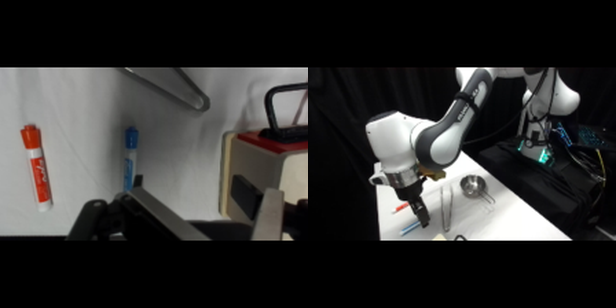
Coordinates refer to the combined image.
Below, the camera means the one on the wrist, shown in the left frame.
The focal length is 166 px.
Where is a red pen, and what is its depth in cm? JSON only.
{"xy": [37, 167], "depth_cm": 22.7}
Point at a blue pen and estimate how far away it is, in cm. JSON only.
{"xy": [129, 157], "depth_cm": 23.6}
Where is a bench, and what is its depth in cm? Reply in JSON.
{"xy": [83, 103], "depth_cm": 21.6}
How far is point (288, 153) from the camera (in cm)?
17.4
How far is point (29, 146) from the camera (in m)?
0.22
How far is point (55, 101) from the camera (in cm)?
21.1
